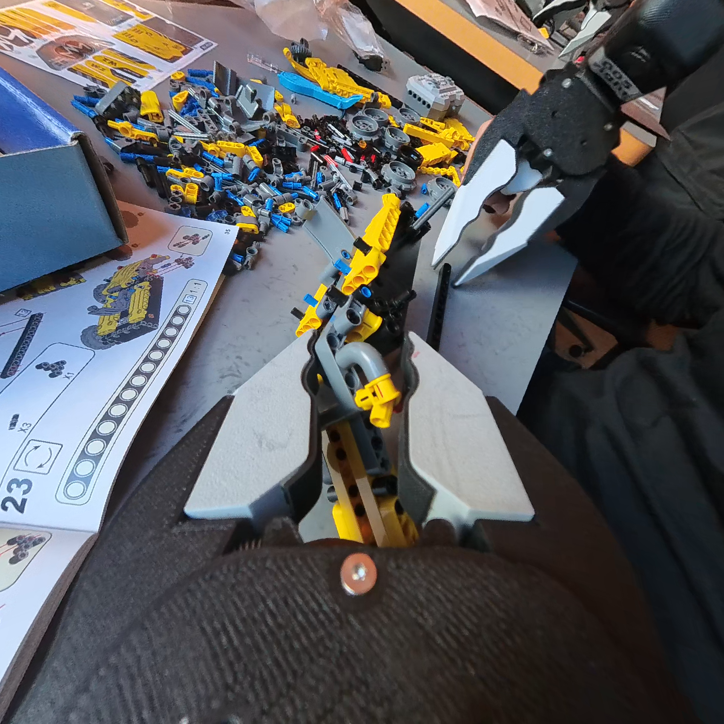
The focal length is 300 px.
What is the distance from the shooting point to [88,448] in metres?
0.121

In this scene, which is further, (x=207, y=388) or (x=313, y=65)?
(x=313, y=65)

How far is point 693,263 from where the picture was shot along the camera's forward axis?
325mm

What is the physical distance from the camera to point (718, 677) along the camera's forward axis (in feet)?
0.498

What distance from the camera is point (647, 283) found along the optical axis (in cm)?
35.1

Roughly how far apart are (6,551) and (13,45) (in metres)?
0.379

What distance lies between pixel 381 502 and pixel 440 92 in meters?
0.537

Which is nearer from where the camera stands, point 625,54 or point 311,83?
point 625,54

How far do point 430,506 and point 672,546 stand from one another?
21.2 centimetres

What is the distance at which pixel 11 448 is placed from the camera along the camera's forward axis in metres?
0.114

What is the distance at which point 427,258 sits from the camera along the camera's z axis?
281 mm

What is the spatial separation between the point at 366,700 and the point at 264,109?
416 millimetres

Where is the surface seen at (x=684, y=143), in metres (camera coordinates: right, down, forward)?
(0.815, -0.552, 0.768)

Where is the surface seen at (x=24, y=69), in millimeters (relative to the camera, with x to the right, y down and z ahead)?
(-257, -223, 232)

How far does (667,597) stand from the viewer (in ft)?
0.561

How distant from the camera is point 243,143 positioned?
10.44 inches

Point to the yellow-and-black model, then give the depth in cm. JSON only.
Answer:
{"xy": [372, 250], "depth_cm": 14.1}

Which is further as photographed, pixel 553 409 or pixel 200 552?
pixel 553 409
